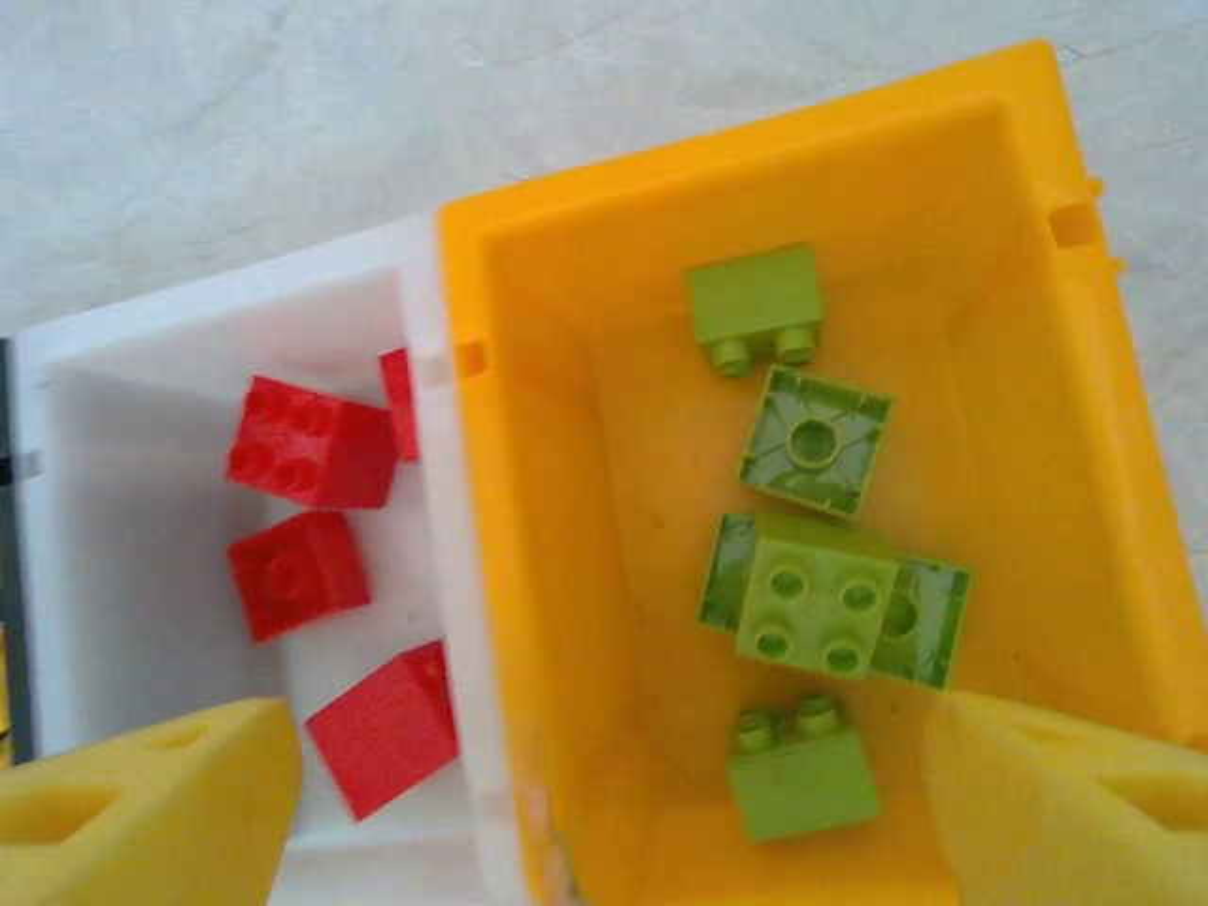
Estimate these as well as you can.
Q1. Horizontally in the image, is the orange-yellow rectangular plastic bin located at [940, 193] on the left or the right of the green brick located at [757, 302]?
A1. right

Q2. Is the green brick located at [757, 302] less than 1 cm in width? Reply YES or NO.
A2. NO

